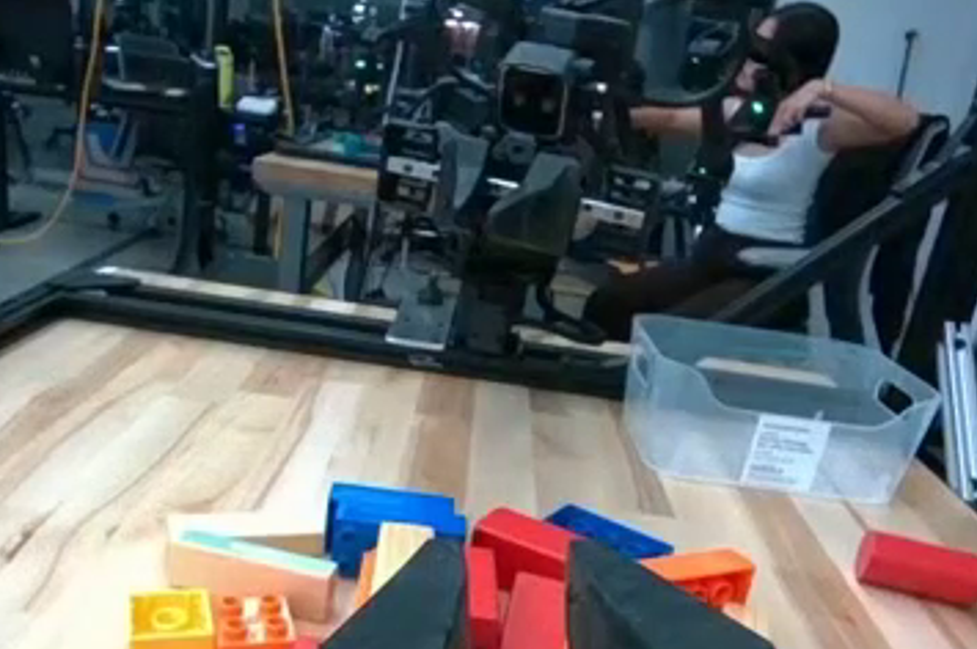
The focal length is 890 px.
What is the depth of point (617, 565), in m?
0.096
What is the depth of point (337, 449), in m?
0.473
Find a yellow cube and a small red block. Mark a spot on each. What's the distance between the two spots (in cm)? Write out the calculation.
Yellow cube: at (166, 614), depth ≈ 31.9 cm
Small red block: at (926, 570), depth ≈ 41.4 cm
Offset in the image plane ≈ 32.6 cm
Depth offset = 41.4 − 31.9 = 9.5 cm
Distance = √(offset in the image plane² + depth offset²) = √(32.6² + 9.5²) = 34.0 cm
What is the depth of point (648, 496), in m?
0.471
